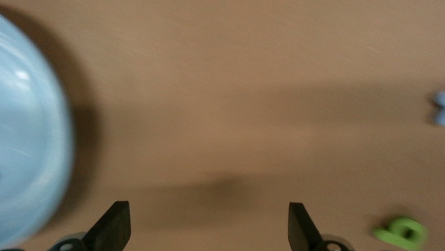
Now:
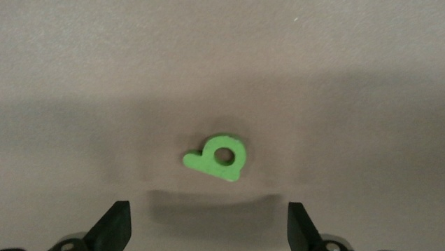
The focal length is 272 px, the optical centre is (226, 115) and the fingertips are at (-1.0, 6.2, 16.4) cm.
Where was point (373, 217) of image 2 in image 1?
out of view
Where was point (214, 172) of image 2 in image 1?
[401, 245]
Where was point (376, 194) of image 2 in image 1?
out of view
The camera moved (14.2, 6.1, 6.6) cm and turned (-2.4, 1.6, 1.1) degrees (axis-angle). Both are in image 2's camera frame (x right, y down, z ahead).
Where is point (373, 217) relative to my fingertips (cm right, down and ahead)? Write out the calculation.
Same point in image 1: out of view, so can't triangulate
Estimated depth ~ 15.8 cm
Right of the camera ~ 8.7 cm
Down from the camera ~ 6.0 cm
From the fingertips = (right, down, depth) - fingertips = (8.7, 6.0, 15.8) - (-1.0, 6.2, 16.4) = (9.7, -0.2, -0.6) cm
If I closed now, would that point be between the fingertips? no
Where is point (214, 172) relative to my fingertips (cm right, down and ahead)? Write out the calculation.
Same point in image 1: (401, 245)
Lens distortion: small
With the camera's turn undone = (401, 245) rotated by (2.4, -1.6, -1.1) degrees = (390, 226)
Shift in x = 390 - 214 = 176 px
Pixels from centre = 390 - 226 = 164 px
Depth = (focal length * move right - pixels from centre * move ahead) / shift = (272 * 14.2 - 164 * 6.6) / 176 = (3862.4 - 1082.4) / 176 = 2780 / 176 = 15.8 cm
Right of the camera = (x - centre x) * depth / focal length = (214 - 226) * 15.8 / 272 = -0.7 cm
Down from the camera = (y - centre y) * depth / focal length = (172 - 115) * 15.8 / 272 = 3.3 cm
From the fingertips = (right, down, depth) - fingertips = (-0.7, 3.3, 15.8) - (-1.0, 6.2, 16.4) = (0.3, -2.9, -0.6) cm
If I closed now, would that point be between the fingertips? no
